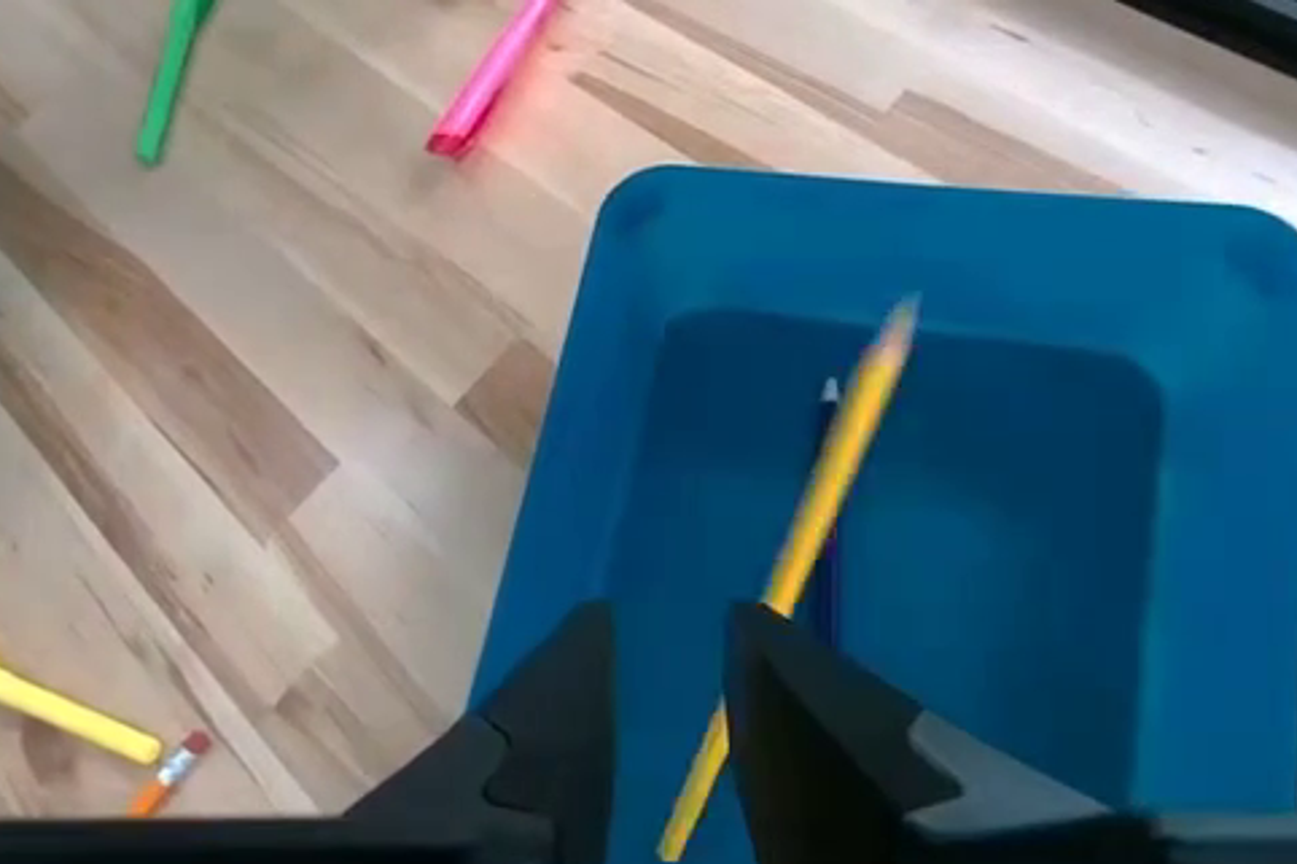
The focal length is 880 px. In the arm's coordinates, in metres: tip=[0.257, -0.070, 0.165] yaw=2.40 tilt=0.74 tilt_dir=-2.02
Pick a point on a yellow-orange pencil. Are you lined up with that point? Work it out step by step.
Yellow-orange pencil: at (795, 571)
Spot straight below the gripper: (777, 734)
Gap right in the picture ≈ 0.009 m
Gap up in the picture ≈ 0.049 m
Picture right, in the arm's axes = (cos(yaw), sin(yaw)) = (cos(2.40), sin(2.40)) = (-0.737, 0.675)
Picture up, in the arm's axes = (-sin(yaw), cos(yaw)) = (-0.675, -0.737)
Move = gap right * picture right + gap up * picture up = 0.009 * (-0.737, 0.675) + 0.049 * (-0.675, -0.737) = (-0.040, -0.030) m
Target = tip + move = (0.257, -0.070) + (-0.040, -0.030) = (0.217, -0.100) m
Length of the move = sqrt((-0.040)^2 + (-0.030)^2) = 0.050 m
Lined up (within 0.02 m)? 0.050 >= 0.02, so no
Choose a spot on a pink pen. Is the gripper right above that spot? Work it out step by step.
Pink pen: at (491, 79)
Spot straight below the gripper: (777, 734)
Gap right in the picture ≈ -0.096 m
Gap up in the picture ≈ 0.262 m
Picture right, in the arm's axes = (cos(yaw), sin(yaw)) = (cos(2.40), sin(2.40)) = (-0.737, 0.675)
Picture up, in the arm's axes = (-sin(yaw), cos(yaw)) = (-0.675, -0.737)
Move = gap right * picture right + gap up * picture up = -0.096 * (-0.737, 0.675) + 0.262 * (-0.675, -0.737) = (-0.106, -0.258) m
Target = tip + move = (0.257, -0.070) + (-0.106, -0.258) = (0.151, -0.328) m
Length of the move = sqrt((-0.106)^2 + (-0.258)^2) = 0.279 m
Lined up (within 0.02 m)? 0.279 >= 0.02, so no
